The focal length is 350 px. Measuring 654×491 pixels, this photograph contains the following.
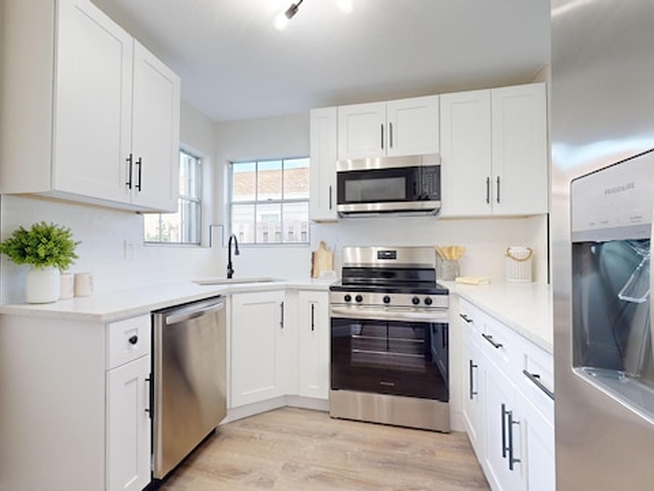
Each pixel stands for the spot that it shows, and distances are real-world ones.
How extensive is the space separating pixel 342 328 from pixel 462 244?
4.23 ft

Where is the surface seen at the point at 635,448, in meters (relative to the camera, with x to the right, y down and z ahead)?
(0.41, 0.27, 0.49)

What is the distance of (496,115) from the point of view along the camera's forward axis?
266 centimetres

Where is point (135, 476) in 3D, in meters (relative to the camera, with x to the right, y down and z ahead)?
(-0.86, 1.03, 1.47)

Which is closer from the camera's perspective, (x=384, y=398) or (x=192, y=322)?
(x=192, y=322)

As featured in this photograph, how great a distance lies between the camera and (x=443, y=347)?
7.72 ft

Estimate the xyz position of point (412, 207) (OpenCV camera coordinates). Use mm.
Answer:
(635, -286, 2692)

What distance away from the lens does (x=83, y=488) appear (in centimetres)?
132

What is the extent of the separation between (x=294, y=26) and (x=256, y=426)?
256cm

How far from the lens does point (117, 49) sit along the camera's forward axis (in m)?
1.74

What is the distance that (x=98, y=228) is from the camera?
6.54 ft

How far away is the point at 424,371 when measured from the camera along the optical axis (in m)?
2.37

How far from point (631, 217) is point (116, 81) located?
214 cm

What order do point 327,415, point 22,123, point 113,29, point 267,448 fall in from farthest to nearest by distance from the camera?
point 327,415 > point 267,448 > point 113,29 > point 22,123

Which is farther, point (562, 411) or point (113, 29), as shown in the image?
point (113, 29)

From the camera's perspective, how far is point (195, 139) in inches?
121

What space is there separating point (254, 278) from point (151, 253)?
994 millimetres

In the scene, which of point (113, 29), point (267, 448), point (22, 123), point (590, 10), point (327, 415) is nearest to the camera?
point (590, 10)

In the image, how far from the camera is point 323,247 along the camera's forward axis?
317cm

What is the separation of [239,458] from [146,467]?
0.56 m

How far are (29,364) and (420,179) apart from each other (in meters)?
2.58

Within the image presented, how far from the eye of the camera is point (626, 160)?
20.3 inches
